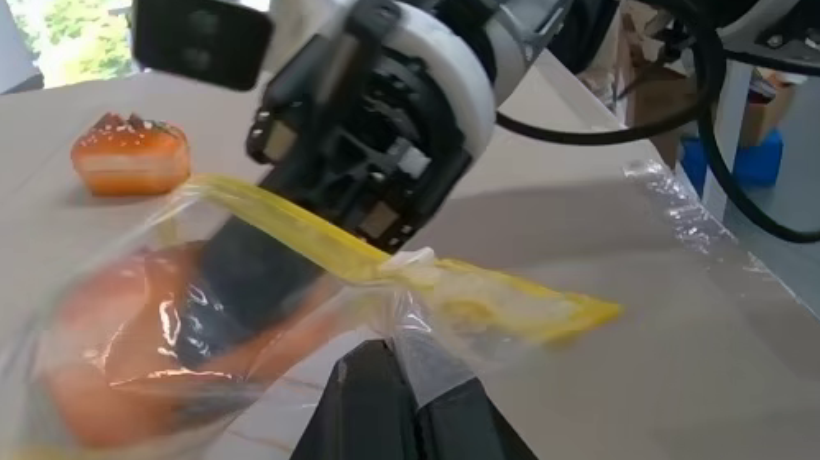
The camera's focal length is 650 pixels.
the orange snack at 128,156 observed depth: 39 centimetres
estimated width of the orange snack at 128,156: 5 centimetres
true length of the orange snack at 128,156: 7 centimetres
